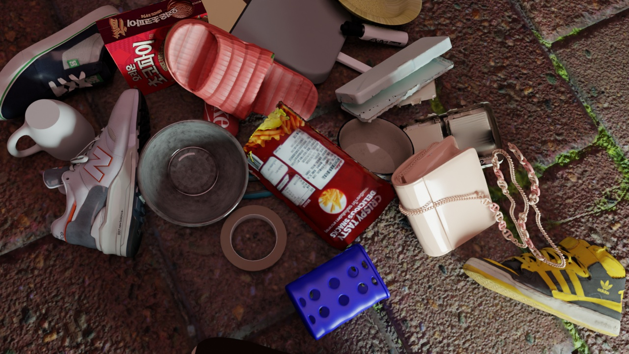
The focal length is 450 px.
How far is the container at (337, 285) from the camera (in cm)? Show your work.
Endpoints: (298, 314), (375, 267)
True size: about 12.4 cm
Size in pixels = sqrt((375 - 298)^2 + (314 - 267)^2) = 90 px
Distance from the camera = focal length * true size / size in pixels = 450 * 12.4 / 90 = 62.0 cm
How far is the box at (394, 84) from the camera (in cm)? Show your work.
Endpoints: (342, 109), (451, 42)
True size: about 19.9 cm
Size in pixels = sqrt((451 - 342)^2 + (109 - 42)^2) = 128 px
Distance from the camera = focal length * true size / size in pixels = 450 * 19.9 / 128 = 70.0 cm
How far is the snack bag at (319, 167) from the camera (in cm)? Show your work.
Endpoints: (255, 130), (371, 223)
True size: about 20.9 cm
Size in pixels = sqrt((371 - 255)^2 + (223 - 130)^2) = 149 px
Distance from the camera = focal length * true size / size in pixels = 450 * 20.9 / 149 = 63.1 cm
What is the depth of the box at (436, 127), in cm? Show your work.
Endpoints: (402, 129), (498, 129)
True size: about 15.2 cm
Size in pixels = 498 - 402 = 96 px
Distance from the camera = focal length * true size / size in pixels = 450 * 15.2 / 96 = 71.2 cm
